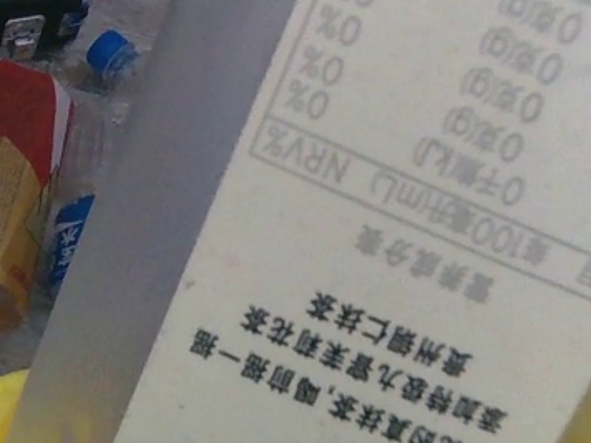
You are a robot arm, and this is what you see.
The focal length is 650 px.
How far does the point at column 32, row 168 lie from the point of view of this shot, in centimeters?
About 32.2 cm from the camera.
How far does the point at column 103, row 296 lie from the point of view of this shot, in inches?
About 2.2 in from the camera.
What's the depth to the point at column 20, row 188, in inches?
The depth is 12.3 in.
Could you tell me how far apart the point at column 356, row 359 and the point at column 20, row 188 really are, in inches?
approx 11.7 in
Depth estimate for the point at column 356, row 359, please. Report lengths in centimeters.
Depth: 5.1 cm.
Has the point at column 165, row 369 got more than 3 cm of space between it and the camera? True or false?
True
